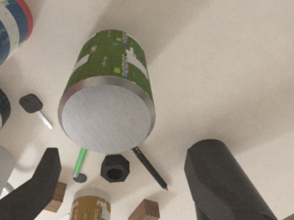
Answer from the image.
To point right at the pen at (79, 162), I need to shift 2.5 inches to the left and 5.9 inches down.
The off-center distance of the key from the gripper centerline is 4.5 inches to the left.
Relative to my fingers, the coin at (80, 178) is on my left.
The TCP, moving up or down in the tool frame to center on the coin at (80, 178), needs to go 7.8 inches down.
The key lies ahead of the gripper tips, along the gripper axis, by 5.4 inches.
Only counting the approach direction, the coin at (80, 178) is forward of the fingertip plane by 5.7 inches.
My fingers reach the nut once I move 0.4 inches to the left, 5.6 inches down and 5.0 inches forward.
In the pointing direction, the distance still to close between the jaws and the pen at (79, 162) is 5.3 inches.
